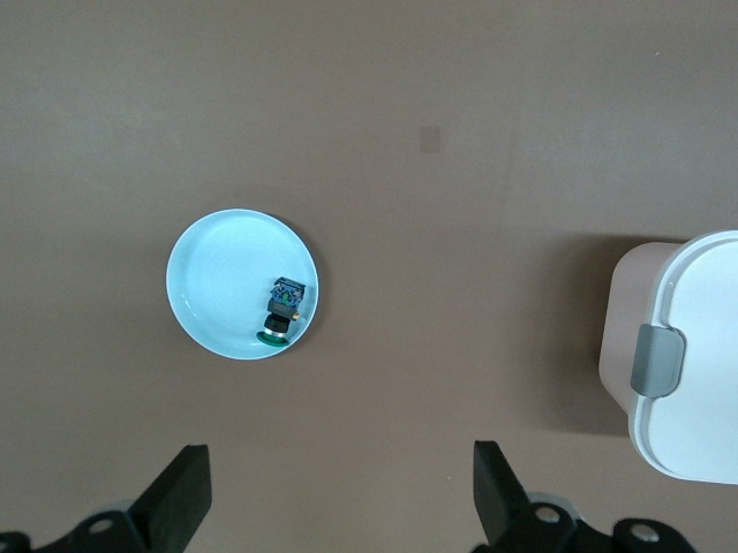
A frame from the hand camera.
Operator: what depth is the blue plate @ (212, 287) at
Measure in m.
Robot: about 0.548 metres
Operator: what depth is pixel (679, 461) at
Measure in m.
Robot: about 0.410 metres
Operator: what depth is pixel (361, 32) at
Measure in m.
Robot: about 0.492 metres
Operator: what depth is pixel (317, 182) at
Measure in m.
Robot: about 0.524 metres
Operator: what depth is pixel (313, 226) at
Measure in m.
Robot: about 0.534 metres
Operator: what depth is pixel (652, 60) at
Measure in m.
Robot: about 0.485 metres
